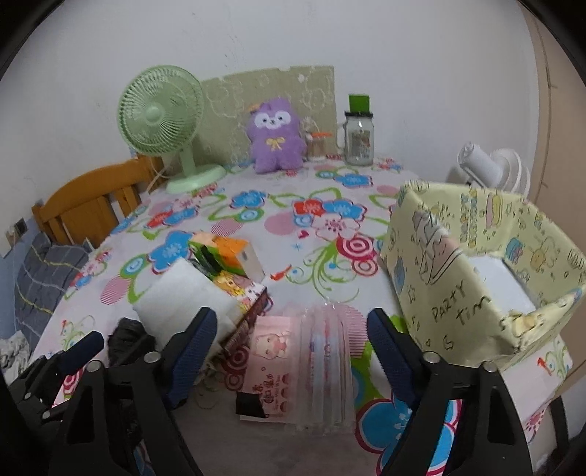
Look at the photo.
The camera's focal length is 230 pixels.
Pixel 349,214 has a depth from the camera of 33.7 cm.
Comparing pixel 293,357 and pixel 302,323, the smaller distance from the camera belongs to pixel 293,357.
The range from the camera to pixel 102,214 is 67.2 cm.
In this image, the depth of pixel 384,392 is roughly 13.2 cm.
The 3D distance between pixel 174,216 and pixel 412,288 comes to 41.6 cm.
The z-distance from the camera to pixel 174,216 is 39.8 cm.
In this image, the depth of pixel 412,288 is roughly 15.4 cm.
